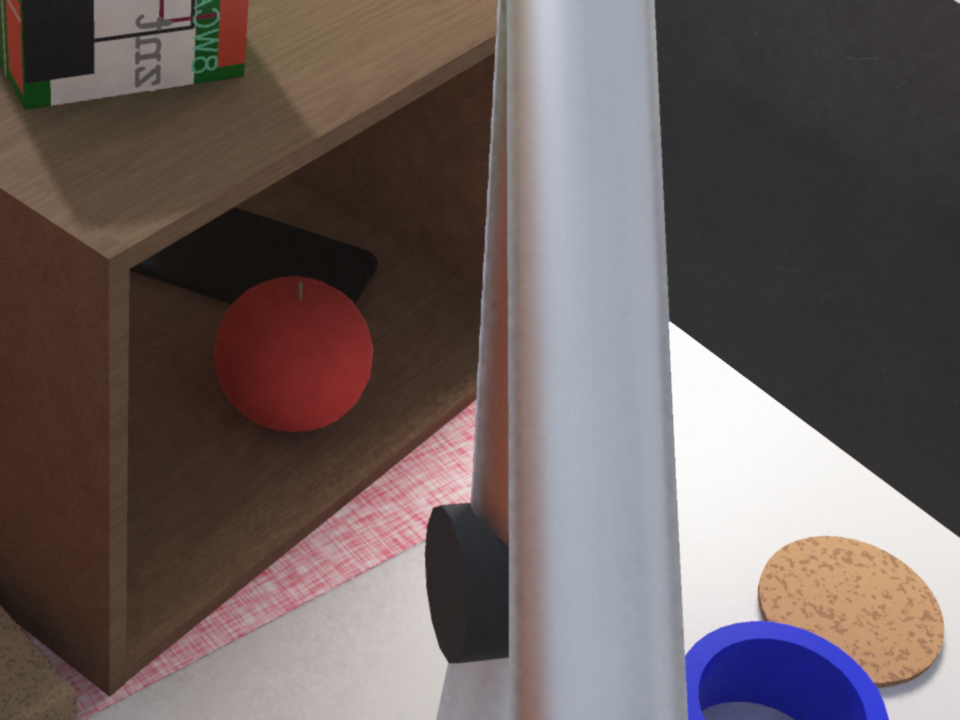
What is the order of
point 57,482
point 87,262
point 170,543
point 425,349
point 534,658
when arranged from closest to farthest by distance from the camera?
1. point 534,658
2. point 87,262
3. point 57,482
4. point 170,543
5. point 425,349

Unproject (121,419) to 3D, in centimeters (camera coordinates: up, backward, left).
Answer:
(-2.3, -65.2, 13.7)

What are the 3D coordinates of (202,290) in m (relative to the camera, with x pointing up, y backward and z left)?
(0.039, -0.951, 0.155)

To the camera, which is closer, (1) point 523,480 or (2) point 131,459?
(1) point 523,480

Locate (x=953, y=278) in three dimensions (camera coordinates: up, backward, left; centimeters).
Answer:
(5.5, -115.4, -32.1)

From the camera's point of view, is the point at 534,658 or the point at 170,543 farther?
the point at 170,543

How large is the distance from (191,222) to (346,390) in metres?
0.24

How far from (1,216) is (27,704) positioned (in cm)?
21.5

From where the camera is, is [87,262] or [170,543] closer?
[87,262]

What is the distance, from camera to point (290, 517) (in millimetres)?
841

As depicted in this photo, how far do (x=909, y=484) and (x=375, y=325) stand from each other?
19.40 inches

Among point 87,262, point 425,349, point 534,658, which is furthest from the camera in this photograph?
point 425,349

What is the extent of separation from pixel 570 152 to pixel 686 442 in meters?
0.51

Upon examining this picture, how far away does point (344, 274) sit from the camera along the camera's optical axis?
974mm

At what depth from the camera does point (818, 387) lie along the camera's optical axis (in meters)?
1.28

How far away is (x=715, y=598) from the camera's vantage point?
85.6cm

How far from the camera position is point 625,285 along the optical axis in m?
0.43

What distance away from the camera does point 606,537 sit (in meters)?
0.40

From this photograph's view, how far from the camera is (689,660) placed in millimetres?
762

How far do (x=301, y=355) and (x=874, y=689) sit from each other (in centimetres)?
31.3

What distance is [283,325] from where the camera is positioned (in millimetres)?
838

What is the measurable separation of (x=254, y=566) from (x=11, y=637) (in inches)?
4.95

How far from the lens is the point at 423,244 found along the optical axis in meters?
1.00
